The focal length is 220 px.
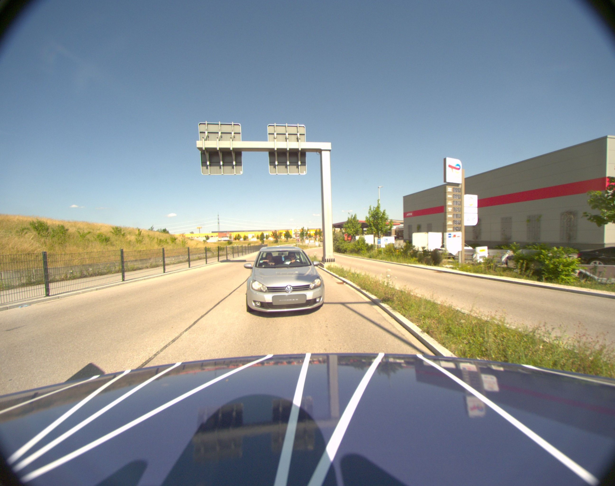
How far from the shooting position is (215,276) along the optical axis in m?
11.4

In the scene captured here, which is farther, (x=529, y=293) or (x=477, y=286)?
(x=477, y=286)

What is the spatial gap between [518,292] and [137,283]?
1419 cm

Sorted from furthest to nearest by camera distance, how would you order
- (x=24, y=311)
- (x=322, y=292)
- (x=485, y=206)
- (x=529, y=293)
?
(x=485, y=206) > (x=529, y=293) > (x=24, y=311) > (x=322, y=292)

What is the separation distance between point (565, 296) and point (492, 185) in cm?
2444

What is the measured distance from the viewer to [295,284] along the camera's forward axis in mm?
4576

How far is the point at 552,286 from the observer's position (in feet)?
26.2

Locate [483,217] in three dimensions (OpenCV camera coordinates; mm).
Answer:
(20885, -3369, 25816)

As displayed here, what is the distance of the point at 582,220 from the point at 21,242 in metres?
29.8

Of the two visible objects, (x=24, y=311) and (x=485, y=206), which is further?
(x=485, y=206)

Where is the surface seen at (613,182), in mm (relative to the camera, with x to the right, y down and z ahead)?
(10448, -2164, 7408)

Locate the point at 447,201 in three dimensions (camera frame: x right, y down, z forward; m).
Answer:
(7.78, -2.45, 12.14)

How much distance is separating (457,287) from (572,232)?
66.0 ft

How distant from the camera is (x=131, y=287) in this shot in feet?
28.5

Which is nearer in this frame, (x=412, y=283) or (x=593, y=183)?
(x=412, y=283)

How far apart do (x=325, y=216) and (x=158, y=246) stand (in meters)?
25.8

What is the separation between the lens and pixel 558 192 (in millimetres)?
19047

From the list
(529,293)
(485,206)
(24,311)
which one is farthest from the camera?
(485,206)

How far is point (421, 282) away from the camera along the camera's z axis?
8.72m

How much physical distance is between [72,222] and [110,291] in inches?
1110

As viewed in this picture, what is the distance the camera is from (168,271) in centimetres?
1399

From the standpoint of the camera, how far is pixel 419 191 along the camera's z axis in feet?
120

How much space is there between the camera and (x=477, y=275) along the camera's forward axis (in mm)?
10197
